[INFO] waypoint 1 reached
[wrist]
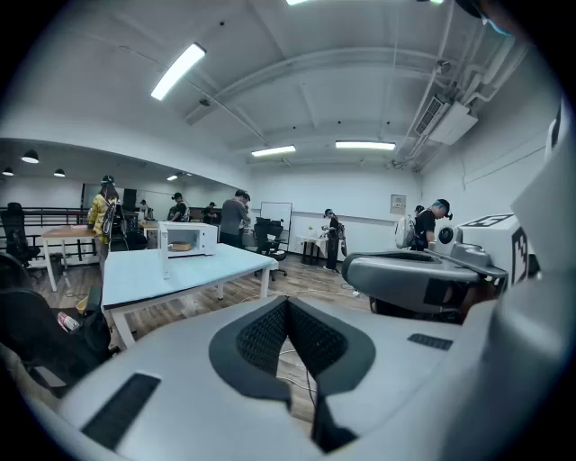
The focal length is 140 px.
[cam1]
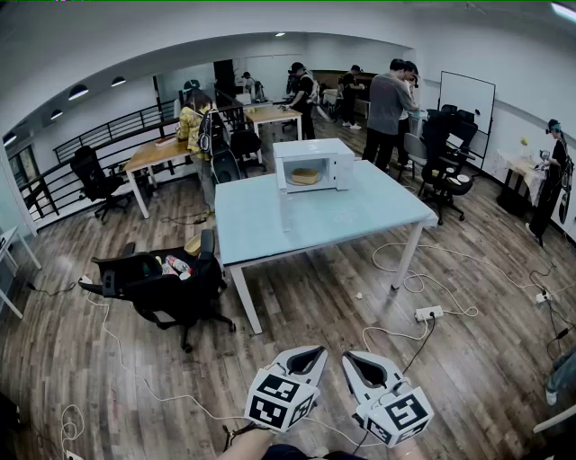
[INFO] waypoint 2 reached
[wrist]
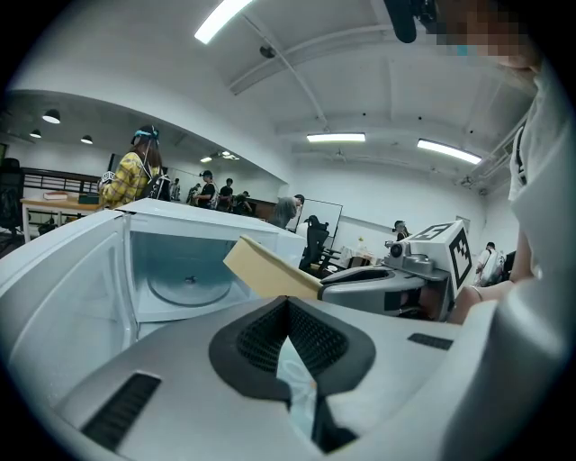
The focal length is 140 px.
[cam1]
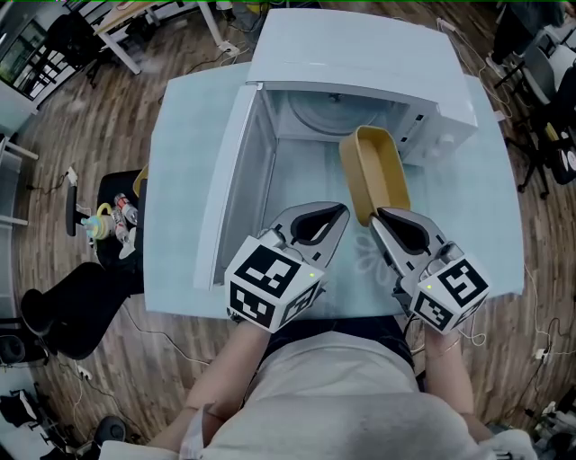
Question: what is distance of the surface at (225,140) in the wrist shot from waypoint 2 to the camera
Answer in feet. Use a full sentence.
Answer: In camera coordinates, the surface at (225,140) in the wrist shot from waypoint 2 has a depth of 8.0 feet.

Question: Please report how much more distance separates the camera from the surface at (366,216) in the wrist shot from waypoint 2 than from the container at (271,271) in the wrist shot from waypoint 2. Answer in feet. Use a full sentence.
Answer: Along the depth axis, the surface at (366,216) in the wrist shot from waypoint 2 lies beyond the container at (271,271) in the wrist shot from waypoint 2 by 10.0 feet.

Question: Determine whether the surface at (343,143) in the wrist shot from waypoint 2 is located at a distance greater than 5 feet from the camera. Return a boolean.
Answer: true

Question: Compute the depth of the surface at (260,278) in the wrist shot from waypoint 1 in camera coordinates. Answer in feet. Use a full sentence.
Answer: The camera sees the surface at (260,278) in the wrist shot from waypoint 1 at a depth of 8.4 feet.

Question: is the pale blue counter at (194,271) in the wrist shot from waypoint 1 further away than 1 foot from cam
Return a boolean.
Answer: true

